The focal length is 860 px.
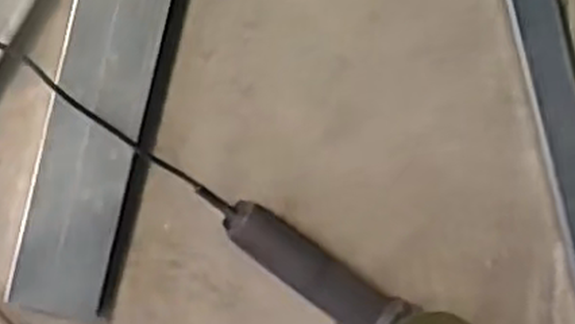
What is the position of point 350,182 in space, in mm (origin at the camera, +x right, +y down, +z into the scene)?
(66, 23, 976)

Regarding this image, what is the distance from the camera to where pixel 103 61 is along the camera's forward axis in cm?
88.1

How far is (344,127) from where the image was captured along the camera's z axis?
3.167 feet

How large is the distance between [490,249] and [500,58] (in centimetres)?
21.2

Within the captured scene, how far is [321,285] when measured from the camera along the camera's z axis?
0.932 meters

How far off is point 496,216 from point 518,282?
0.263 ft

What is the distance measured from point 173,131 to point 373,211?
0.239 meters

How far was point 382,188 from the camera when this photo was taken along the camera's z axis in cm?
98.7

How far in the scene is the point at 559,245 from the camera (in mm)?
1022

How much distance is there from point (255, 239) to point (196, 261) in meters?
0.081

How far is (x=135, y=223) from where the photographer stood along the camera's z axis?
0.935 meters

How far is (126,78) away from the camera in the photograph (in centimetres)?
89.0

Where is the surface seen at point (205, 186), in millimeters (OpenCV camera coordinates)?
(-89, 27, 936)

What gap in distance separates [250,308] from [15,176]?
0.299 meters

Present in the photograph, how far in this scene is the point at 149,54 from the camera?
2.928 feet

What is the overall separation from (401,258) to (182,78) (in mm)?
318

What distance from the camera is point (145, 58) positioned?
892mm

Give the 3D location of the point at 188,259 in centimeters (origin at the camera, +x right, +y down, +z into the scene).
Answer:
(-11.0, 10.8, 94.8)
